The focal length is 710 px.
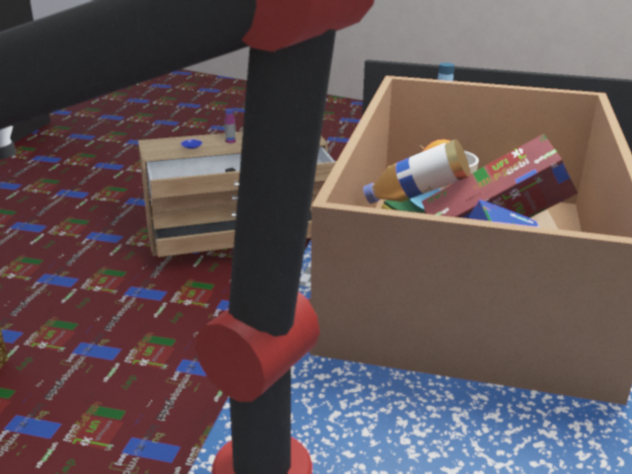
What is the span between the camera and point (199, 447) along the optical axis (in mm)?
1946

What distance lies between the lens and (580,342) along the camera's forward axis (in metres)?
0.841

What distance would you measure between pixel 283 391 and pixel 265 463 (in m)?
0.083

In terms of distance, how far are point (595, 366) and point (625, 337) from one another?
5.4 cm

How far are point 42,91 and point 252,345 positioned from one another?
26.0 centimetres

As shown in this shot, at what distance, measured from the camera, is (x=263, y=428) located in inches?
26.23

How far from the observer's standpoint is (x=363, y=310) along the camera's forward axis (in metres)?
0.893

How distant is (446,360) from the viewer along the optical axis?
89.8cm

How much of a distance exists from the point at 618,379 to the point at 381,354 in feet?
0.944

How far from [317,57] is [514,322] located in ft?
1.600

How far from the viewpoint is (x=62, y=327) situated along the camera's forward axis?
2.434 meters

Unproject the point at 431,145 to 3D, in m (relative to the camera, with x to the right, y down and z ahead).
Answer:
(0.188, -0.149, 1.156)

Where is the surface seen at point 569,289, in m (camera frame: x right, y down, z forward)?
(0.291, 0.061, 0.814)

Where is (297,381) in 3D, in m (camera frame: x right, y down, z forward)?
(-0.023, 0.183, 0.897)

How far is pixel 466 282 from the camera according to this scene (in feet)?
2.759

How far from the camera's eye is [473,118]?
52.89 inches

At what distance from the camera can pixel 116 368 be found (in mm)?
2242

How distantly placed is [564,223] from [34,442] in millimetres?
1515
